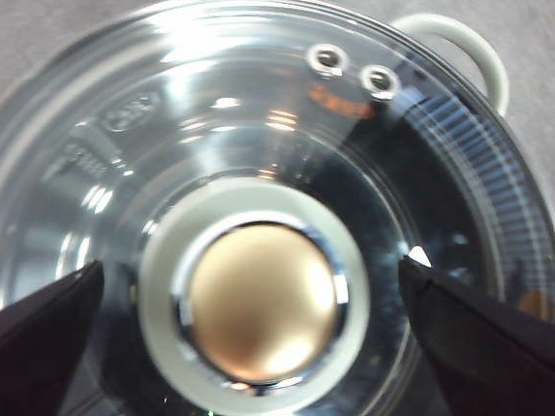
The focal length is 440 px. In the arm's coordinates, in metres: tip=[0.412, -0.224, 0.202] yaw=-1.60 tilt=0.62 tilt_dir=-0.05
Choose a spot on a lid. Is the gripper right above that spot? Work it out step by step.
Lid: at (216, 135)
Going straight down, the gripper lands at: (255, 289)
Gap right in the picture: about -0.017 m
Gap up in the picture: about 0.078 m
Picture right, in the arm's axes = (cos(yaw), sin(yaw)) = (cos(-1.60), sin(-1.60)) = (-0.029, -1.000)
Picture up, in the arm's axes = (-sin(yaw), cos(yaw)) = (1.000, -0.029)
Move = gap right * picture right + gap up * picture up = -0.017 * (-0.029, -1.000) + 0.078 * (1.000, -0.029) = (0.078, 0.015) m
Goal = tip + move = (0.412, -0.224) + (0.078, 0.015) = (0.490, -0.209) m
Length of the move = sqrt(0.078^2 + 0.015^2) = 0.079 m
Lined up (within 0.02 m)? 0.079 >= 0.02, so no
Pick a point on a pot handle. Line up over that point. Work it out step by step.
Pot handle: at (452, 30)
Going straight down, the gripper lands at: (255, 289)
Gap right in the picture: about 0.096 m
Gap up in the picture: about 0.122 m
Picture right, in the arm's axes = (cos(yaw), sin(yaw)) = (cos(-1.60), sin(-1.60)) = (-0.029, -1.000)
Picture up, in the arm's axes = (-sin(yaw), cos(yaw)) = (1.000, -0.029)
Move = gap right * picture right + gap up * picture up = 0.096 * (-0.029, -1.000) + 0.122 * (1.000, -0.029) = (0.119, -0.100) m
Goal = tip + move = (0.412, -0.224) + (0.119, -0.100) = (0.531, -0.324) m
Length of the move = sqrt(0.119^2 + (-0.100)^2) = 0.155 m
Already lined up (within 0.02 m)? 0.155 >= 0.02, so no
